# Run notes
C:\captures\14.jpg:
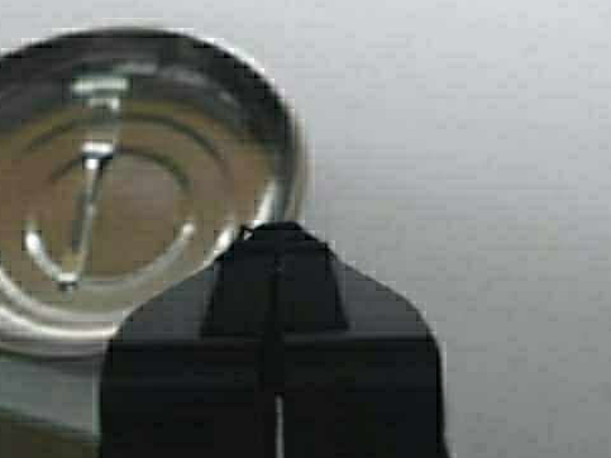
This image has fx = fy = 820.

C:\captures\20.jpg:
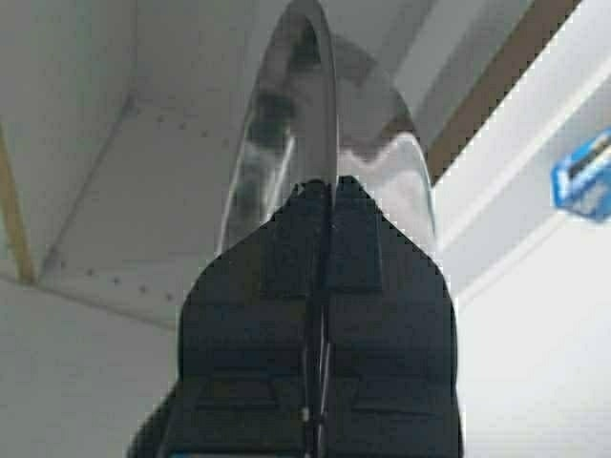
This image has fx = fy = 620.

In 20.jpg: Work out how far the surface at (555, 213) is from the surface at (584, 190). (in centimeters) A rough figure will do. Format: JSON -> {"value_cm": 17}
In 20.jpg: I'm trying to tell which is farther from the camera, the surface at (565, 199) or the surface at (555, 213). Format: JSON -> {"value": "surface at (555, 213)"}
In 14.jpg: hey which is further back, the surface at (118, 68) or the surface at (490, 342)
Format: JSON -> {"value": "surface at (118, 68)"}
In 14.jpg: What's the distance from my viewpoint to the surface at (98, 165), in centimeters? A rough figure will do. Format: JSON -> {"value_cm": 62}
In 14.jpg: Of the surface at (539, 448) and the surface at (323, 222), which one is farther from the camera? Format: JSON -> {"value": "surface at (323, 222)"}
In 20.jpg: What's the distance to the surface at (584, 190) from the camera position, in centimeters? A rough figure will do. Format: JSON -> {"value_cm": 67}
